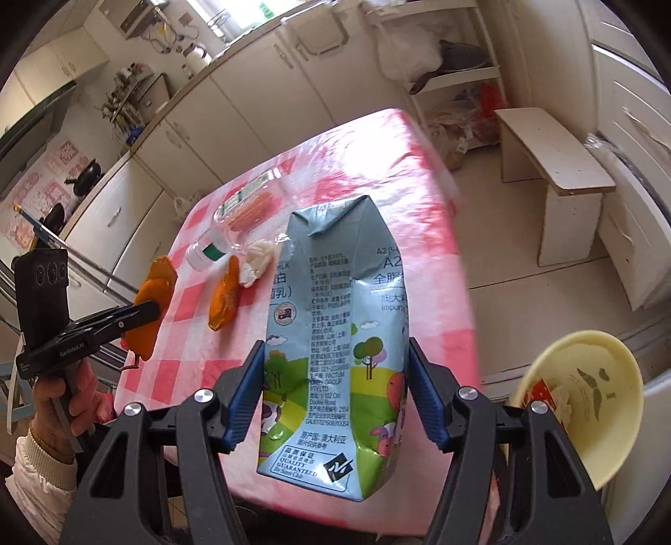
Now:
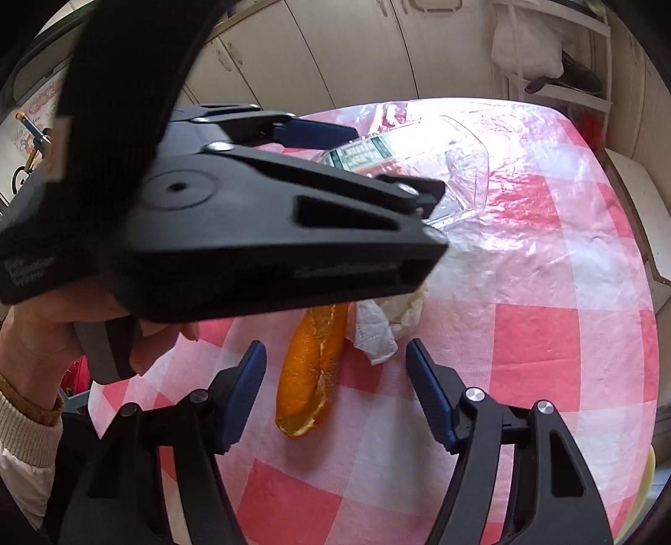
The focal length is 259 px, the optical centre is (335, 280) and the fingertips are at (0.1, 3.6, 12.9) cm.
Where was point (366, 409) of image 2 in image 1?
[249, 312]
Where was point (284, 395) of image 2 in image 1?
[211, 310]
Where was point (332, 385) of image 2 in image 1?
[230, 300]
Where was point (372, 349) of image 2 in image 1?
[244, 280]
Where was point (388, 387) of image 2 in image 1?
[257, 299]
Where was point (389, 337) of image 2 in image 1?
[251, 274]
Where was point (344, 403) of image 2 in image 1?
[241, 313]
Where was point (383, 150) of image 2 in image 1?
[239, 198]
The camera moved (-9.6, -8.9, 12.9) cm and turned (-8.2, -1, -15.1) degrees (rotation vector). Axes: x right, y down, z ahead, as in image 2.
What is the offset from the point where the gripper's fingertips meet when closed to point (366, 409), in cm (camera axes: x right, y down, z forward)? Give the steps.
Match in image 1: (249, 312)
Lens distortion: small
Without the rotation = (249, 312) rotated by (8.2, 1, 15.1) degrees = (254, 252)
Parallax in y = 252 - 409 = -157 px
Pixels from centre = 252 - 280 = -28 px
Depth = (focal length * move down - pixels from centre * move ahead) / parallax = (259 * (-8.9) - (-28) * 12.9) / (-157) = (-2305.1 - (-361.2)) / (-157) = -1943.9 / (-157) = 12.4 cm
Right of the camera: about 1.6 cm
Down from the camera: about 6.8 cm
Offset = (right, down, depth) - fingertips = (1.6, 6.8, 12.4) - (0.1, 3.6, 12.9) = (1.5, 3.2, -0.5) cm
Is that point where the fingertips would close? no
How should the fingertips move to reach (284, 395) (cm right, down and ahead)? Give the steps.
Match in image 1: (211, 310)
Lens distortion: too large to triangulate
Depth by eye: about 11.0 cm
Right of the camera: about -2.4 cm
Down from the camera: about 5.3 cm
Offset = (right, down, depth) - fingertips = (-2.4, 5.3, 11.0) - (0.1, 3.6, 12.9) = (-2.5, 1.7, -1.9) cm
Is that point where the fingertips would close? maybe
